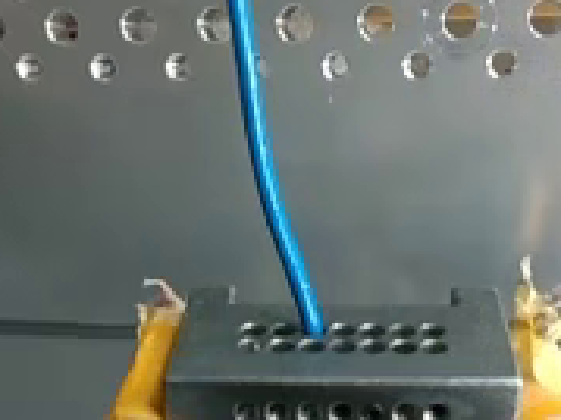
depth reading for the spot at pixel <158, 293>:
10.0in
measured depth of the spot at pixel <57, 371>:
10.4in
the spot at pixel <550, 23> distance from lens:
8.6in
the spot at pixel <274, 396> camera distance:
4.6in
